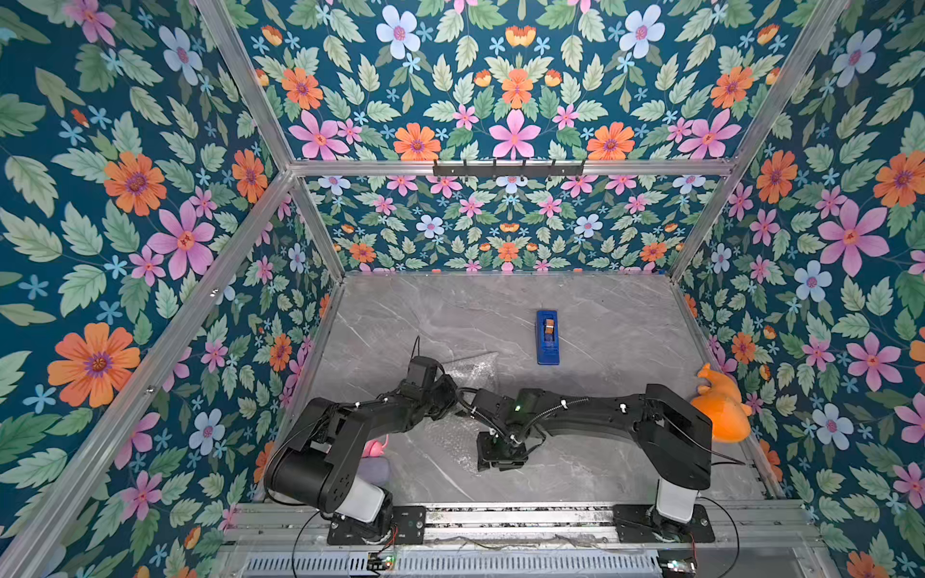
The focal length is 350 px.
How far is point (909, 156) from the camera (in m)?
0.577
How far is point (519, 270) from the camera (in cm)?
125.5
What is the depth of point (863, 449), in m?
0.656
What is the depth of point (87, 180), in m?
0.504
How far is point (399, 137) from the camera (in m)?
0.897
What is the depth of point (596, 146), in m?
0.918
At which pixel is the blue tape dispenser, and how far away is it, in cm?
(547, 321), 101.1 cm
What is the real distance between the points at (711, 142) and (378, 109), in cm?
84.2
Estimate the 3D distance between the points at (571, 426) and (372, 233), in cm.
88.1
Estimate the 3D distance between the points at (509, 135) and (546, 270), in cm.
49.3
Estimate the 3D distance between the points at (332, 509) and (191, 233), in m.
0.583
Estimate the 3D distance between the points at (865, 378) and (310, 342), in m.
1.329
